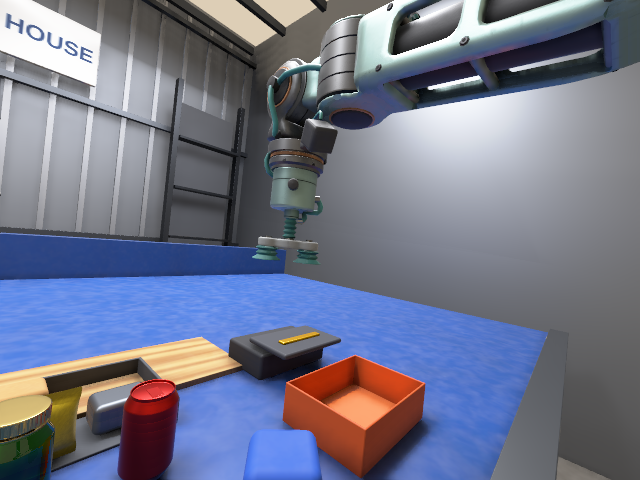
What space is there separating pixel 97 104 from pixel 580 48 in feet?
13.333

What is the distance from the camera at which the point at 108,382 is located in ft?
1.839

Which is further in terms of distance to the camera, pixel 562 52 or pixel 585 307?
pixel 585 307

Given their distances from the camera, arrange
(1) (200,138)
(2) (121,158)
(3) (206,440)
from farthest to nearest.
(1) (200,138) → (2) (121,158) → (3) (206,440)

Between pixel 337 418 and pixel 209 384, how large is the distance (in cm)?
32.0

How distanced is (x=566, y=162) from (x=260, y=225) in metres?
3.350

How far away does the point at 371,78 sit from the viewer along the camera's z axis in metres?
0.231

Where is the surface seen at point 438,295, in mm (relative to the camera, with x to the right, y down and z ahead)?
(999, 468, 2424)

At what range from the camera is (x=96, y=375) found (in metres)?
0.555

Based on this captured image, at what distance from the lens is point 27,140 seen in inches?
108.61

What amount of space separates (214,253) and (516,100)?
8.307 ft

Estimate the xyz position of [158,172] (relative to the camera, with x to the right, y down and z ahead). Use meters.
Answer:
(-2.039, -0.852, 3.629)

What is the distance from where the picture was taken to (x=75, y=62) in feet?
9.358

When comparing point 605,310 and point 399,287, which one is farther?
point 399,287

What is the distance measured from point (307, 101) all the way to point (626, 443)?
8.580 feet

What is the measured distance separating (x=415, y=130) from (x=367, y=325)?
2.122 m

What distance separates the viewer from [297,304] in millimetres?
1460

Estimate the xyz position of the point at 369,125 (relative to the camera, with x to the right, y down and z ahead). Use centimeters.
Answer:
(5.0, -11.6, 29.0)

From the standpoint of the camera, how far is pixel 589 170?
1.856 meters

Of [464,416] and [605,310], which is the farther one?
[605,310]

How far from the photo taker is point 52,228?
293.3 cm

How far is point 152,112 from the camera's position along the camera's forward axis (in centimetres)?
350.6

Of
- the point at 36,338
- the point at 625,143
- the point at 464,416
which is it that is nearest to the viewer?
the point at 464,416
